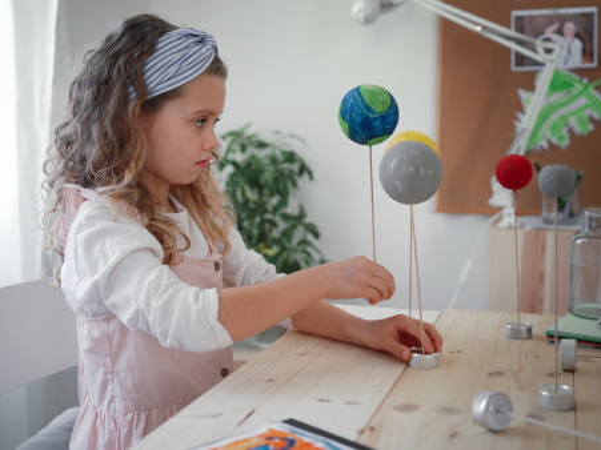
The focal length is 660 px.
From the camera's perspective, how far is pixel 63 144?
1206 mm

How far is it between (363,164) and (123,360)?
173 cm

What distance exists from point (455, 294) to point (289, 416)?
1.96 meters

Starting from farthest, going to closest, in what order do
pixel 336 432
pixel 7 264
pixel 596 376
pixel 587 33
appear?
pixel 587 33, pixel 7 264, pixel 596 376, pixel 336 432

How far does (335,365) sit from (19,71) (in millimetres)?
1414

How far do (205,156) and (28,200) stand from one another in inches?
41.7

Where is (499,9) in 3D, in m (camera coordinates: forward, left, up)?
(2.43, -0.75, 0.81)

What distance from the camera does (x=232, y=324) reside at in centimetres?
88

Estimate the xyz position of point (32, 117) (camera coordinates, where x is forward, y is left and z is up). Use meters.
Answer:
(1.94, 0.77, 0.31)

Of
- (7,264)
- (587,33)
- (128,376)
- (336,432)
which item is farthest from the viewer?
(587,33)

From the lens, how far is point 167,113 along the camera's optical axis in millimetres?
1103

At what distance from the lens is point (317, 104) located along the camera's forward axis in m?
2.71

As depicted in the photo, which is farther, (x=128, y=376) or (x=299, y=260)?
(x=299, y=260)

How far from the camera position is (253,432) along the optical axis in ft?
2.29

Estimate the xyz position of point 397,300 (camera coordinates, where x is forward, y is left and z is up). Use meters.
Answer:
(2.72, -0.41, -0.31)

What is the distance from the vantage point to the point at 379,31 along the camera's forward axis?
8.53ft

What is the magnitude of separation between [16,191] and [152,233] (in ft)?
3.25

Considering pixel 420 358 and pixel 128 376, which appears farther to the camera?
pixel 128 376

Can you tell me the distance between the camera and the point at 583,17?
2.33 meters

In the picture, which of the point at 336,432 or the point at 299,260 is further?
the point at 299,260

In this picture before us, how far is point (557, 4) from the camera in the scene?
236cm

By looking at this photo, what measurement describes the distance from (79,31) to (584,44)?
6.01 feet

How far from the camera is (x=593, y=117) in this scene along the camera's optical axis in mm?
2361
